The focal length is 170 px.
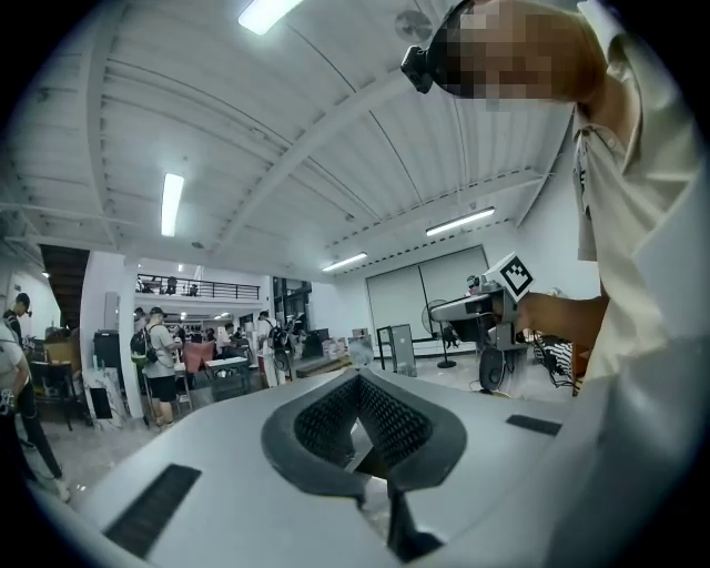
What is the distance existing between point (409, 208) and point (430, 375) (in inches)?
123.22

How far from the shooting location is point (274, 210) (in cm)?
214.2

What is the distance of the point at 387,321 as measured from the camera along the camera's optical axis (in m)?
4.947

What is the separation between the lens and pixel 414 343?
14.654ft

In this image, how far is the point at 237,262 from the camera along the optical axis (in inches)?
125.91

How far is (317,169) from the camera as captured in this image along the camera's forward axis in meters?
1.621

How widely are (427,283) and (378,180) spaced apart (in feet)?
10.820

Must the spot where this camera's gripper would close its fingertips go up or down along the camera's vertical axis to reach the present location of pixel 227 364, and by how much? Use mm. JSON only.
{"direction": "down", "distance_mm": 1324}

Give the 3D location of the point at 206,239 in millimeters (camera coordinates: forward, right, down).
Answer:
(2339, -2639, -851)

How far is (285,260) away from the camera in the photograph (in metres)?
3.866

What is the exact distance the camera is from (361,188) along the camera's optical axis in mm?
2025

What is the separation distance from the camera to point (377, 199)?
2.284m

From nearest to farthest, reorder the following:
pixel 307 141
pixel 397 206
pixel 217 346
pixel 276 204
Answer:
1. pixel 307 141
2. pixel 276 204
3. pixel 397 206
4. pixel 217 346

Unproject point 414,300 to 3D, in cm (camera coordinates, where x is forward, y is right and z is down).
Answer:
(460.1, 165.8, 37.4)

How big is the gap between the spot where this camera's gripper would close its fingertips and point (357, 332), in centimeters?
533.8

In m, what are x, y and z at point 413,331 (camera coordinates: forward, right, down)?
(4.556, 1.633, 1.262)

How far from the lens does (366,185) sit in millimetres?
1997

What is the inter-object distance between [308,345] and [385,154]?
16.312ft

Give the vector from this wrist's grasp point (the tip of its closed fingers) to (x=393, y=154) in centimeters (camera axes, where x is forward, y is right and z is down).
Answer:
(143.4, 40.4, -151.2)

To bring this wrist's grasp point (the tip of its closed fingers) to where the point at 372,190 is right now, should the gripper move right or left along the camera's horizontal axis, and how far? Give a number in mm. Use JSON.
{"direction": "right", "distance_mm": 213}

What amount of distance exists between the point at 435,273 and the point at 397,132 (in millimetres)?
3737

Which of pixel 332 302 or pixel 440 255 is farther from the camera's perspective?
pixel 332 302

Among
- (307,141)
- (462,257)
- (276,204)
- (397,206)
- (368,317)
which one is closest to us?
(307,141)

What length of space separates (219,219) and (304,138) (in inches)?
71.15

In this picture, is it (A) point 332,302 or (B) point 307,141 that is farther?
(A) point 332,302

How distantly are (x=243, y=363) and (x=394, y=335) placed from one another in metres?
2.951

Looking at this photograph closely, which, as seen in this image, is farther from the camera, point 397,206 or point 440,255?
point 440,255
